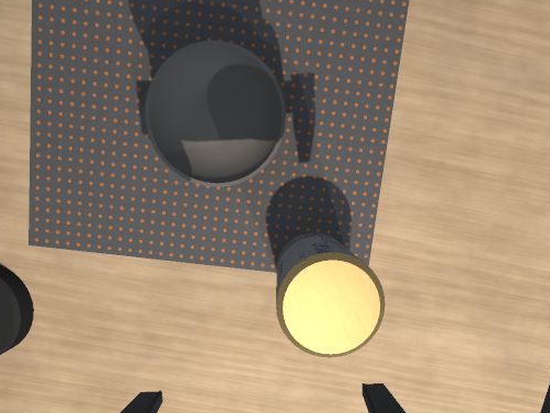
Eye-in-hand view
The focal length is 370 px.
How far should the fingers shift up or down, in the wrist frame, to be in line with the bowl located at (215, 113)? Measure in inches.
4.8 up

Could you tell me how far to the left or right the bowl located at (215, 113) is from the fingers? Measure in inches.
2.0 to the left

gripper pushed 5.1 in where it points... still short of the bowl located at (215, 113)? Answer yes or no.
yes

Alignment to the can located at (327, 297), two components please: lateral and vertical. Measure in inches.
1.3 to the right; 0.0 up

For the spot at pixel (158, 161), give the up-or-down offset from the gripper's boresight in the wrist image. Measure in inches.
3.2 up

